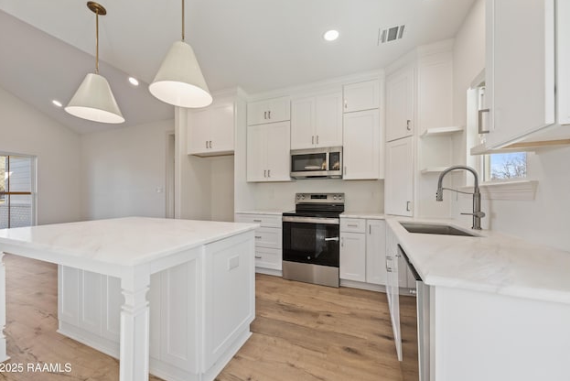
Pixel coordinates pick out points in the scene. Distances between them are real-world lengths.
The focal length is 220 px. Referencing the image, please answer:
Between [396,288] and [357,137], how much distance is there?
2.04m

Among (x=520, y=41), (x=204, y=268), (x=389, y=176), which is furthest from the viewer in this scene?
(x=389, y=176)

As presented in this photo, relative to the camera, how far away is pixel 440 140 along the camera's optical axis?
2416 mm

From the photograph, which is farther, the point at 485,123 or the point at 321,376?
the point at 321,376

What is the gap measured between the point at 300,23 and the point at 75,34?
8.39 ft

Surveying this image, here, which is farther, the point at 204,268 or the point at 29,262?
the point at 29,262

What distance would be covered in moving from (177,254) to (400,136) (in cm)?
260

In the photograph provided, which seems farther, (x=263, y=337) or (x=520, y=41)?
(x=263, y=337)

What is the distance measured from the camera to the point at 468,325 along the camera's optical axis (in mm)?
652

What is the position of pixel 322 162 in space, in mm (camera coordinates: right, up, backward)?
(538, 405, -3216)

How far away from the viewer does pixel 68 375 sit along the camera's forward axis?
1.42m

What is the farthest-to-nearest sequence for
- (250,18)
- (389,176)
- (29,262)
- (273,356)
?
(29,262) > (389,176) > (250,18) > (273,356)

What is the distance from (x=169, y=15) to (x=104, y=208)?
205 inches

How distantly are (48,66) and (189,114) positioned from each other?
2636 millimetres

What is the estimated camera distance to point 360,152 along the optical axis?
3.01 meters

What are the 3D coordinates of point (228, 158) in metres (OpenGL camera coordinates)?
(-1.09, 0.61, -4.27)

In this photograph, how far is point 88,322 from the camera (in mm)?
1684

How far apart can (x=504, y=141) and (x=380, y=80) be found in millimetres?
2426

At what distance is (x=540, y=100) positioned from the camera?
2.06ft

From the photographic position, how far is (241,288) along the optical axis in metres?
1.69

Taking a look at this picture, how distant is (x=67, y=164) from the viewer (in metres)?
5.62

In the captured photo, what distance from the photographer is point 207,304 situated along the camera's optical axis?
51.5 inches

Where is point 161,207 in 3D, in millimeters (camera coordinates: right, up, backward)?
(-2678, -362, -4800)
